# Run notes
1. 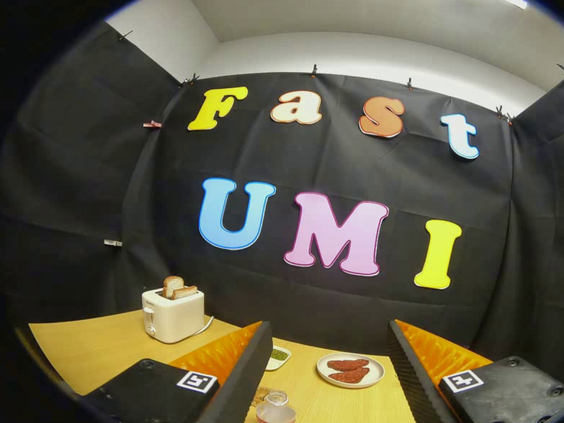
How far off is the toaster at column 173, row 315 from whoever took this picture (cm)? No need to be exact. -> 57
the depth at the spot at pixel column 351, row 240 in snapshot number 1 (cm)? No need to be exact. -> 77
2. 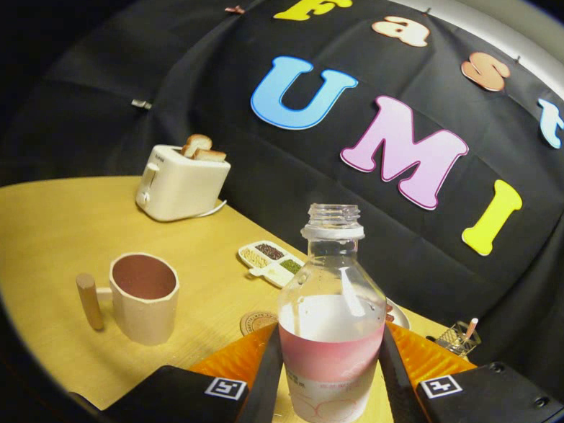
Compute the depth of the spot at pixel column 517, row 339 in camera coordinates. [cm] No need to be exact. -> 39
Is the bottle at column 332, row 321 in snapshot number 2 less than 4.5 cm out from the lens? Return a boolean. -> False
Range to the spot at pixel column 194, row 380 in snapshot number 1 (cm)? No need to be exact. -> 6
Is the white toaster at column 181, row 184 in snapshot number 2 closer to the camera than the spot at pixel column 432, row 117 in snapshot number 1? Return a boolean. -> True
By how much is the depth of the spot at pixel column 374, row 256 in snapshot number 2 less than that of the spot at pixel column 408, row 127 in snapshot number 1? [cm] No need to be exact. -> 16
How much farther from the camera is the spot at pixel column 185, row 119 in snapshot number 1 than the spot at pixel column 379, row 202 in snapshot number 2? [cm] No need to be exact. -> 51
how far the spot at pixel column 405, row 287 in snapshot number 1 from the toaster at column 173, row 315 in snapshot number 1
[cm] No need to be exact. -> 76
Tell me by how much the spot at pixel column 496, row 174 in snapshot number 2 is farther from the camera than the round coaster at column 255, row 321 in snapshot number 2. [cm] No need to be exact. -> 22
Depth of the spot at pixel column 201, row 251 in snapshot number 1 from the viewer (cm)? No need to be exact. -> 93
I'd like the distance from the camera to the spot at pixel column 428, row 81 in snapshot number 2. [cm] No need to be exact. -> 56
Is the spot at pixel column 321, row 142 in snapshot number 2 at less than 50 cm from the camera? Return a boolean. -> False
